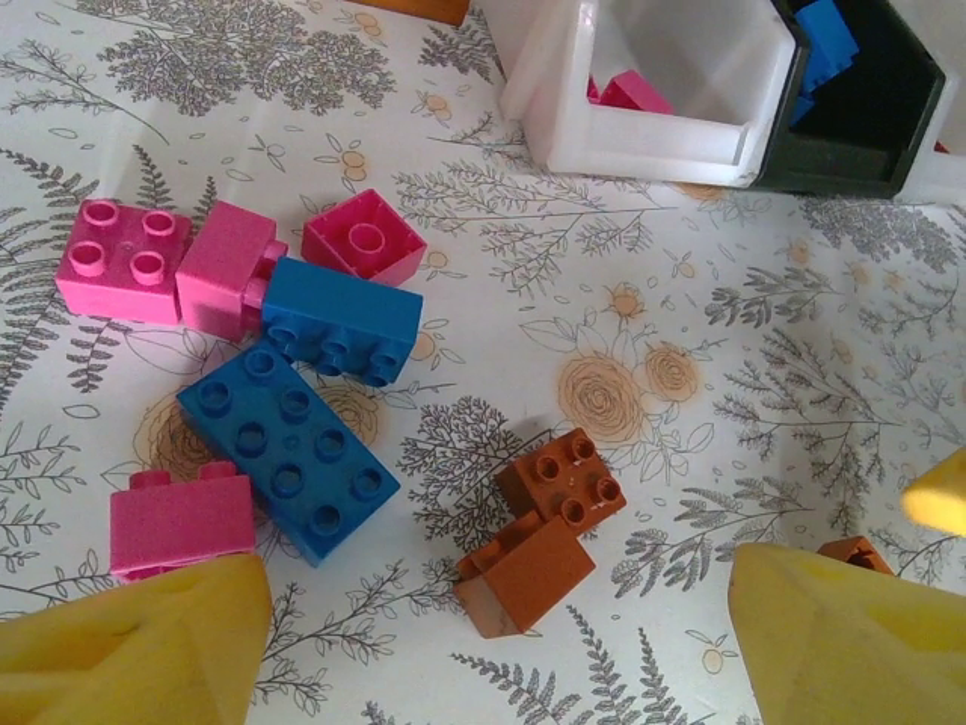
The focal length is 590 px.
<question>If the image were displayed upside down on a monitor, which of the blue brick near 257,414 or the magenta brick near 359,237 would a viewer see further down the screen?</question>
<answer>The magenta brick</answer>
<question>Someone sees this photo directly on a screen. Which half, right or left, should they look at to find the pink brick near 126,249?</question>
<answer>Left</answer>
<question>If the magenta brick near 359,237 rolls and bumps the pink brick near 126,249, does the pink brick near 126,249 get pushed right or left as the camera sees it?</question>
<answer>Left</answer>
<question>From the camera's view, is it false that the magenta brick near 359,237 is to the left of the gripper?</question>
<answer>No</answer>
